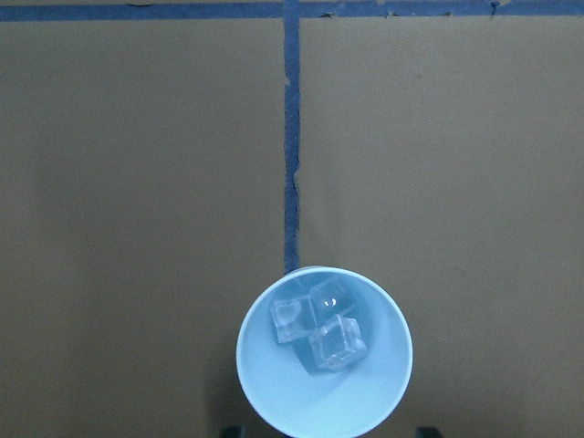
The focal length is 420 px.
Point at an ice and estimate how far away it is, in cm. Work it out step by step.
Position in the image: (338, 344)
Opposite edges: (313, 351), (360, 334)
Size in pixels = sqrt((360 - 313)^2 + (351 - 334)^2) = 50 px
True size: about 3.2 cm
Depth = focal length * true size / size in pixels = 420 * 3.2 / 50 = 26.9 cm
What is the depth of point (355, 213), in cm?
26.5
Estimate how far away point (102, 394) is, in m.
0.268
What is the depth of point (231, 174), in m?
0.265
